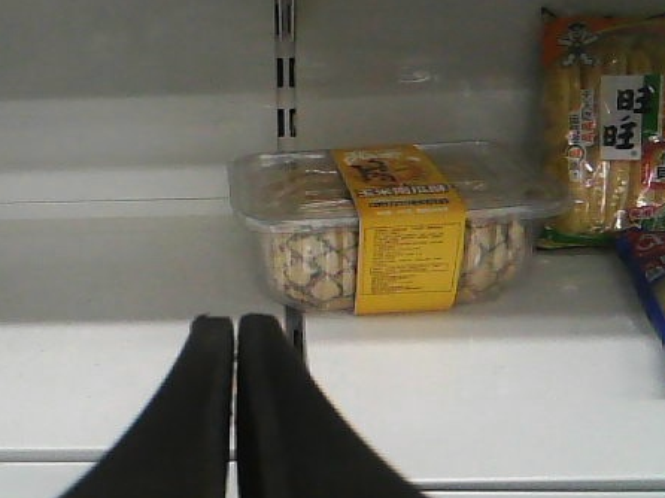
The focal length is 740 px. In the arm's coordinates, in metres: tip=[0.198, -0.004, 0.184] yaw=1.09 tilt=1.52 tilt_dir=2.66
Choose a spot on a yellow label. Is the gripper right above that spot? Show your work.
Yellow label: pixel (410, 212)
Spot straight below the gripper: below the picture
Offset right in the picture: about 0.119 m
Offset up in the picture: about 0.355 m
Picture right, in the arm's axes = (cos(yaw), sin(yaw)) = (cos(1.09), sin(1.09)) = (0.462, 0.887)
Picture up, in the arm's axes = (-sin(yaw), cos(yaw)) = (-0.887, 0.462)
Move = offset right * picture right + offset up * picture up = 0.119 * (0.462, 0.887) + 0.355 * (-0.887, 0.462) = (-0.260, 0.270) m
Goal = tip + move = (0.198, -0.004) + (-0.260, 0.270) = (-0.062, 0.266) m
Distance to move = sqrt((-0.260)^2 + 0.270^2) = 0.375 m
Lined up (within 0.02 m)? 0.375 >= 0.02, so no
